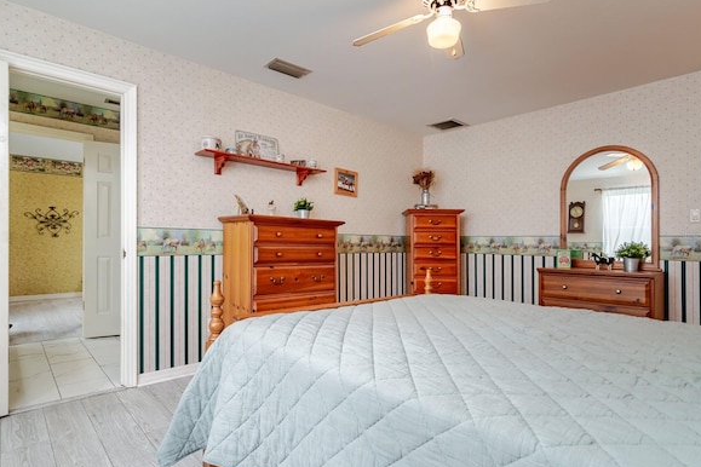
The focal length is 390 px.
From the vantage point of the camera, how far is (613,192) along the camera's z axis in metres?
3.68

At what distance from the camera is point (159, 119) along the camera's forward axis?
2892mm

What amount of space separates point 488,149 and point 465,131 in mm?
381

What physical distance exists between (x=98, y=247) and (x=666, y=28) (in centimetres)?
521

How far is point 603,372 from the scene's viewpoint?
100cm

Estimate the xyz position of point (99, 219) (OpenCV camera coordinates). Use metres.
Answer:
(-2.74, -0.15, 4.16)

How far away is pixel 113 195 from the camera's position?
4212 millimetres

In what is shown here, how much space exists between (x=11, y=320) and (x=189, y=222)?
3.75 m

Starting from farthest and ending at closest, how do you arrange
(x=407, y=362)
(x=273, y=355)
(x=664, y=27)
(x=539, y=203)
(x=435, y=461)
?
(x=539, y=203) → (x=664, y=27) → (x=273, y=355) → (x=407, y=362) → (x=435, y=461)

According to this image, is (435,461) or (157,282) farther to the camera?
(157,282)

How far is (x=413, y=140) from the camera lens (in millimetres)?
4965

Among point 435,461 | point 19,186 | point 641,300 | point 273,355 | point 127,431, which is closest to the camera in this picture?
point 435,461

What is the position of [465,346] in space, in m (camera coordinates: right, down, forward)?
(0.36, 0.35, 1.22)

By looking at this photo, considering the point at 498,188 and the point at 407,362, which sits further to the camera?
the point at 498,188

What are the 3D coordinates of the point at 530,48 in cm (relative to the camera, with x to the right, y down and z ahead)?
(128, -132, 282)

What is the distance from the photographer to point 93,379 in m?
2.84

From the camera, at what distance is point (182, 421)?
1.46 meters

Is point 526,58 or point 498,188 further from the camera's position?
point 498,188

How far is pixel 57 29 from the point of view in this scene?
96.7 inches

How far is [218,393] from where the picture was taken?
4.56 ft

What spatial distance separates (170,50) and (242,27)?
2.34ft

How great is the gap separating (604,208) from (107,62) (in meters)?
4.31

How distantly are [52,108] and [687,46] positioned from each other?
541 centimetres
